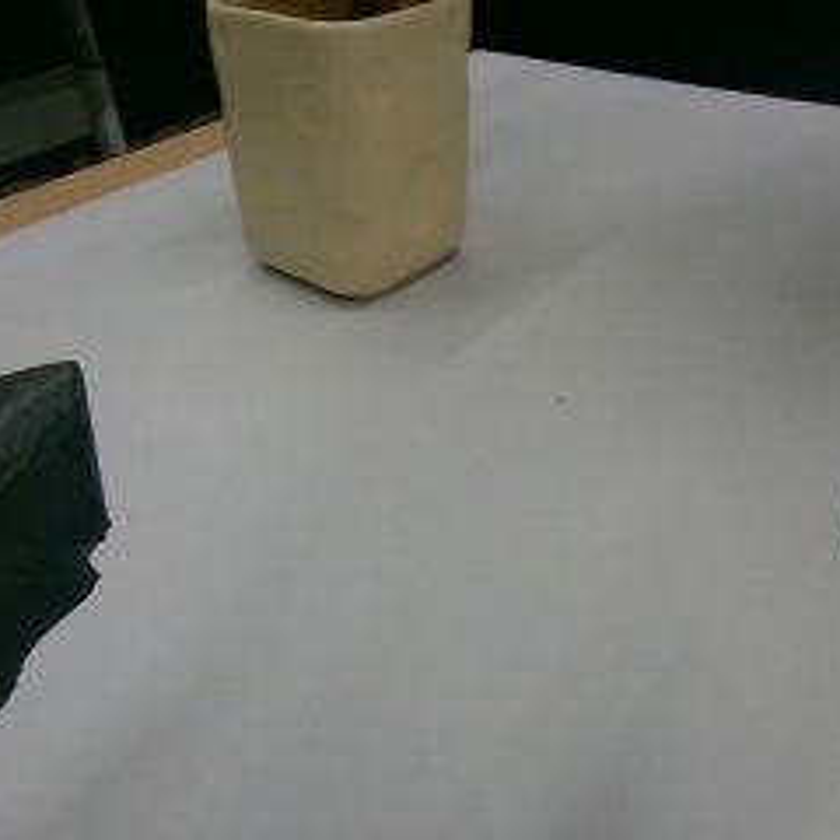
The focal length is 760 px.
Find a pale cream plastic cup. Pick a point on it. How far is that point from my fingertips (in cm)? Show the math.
Where the fingertips would meet: pixel (457, 387), depth ≈ 10.8 cm
Pale cream plastic cup: pixel (344, 75), depth ≈ 26.1 cm
Ahead = object depth − fingertip depth = 26.1 − 10.8 = 15.3 cm
Right of the fingertips ≈ -3.2 cm
Down from the fingertips ≈ -11.4 cm
Total distance = √(ahead² + right² + down²) = √(15.3² + (-3.2)² + (-11.4)²) = 19.3 cm
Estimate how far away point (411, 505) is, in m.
0.234
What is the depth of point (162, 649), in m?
0.194
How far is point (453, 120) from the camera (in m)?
0.307
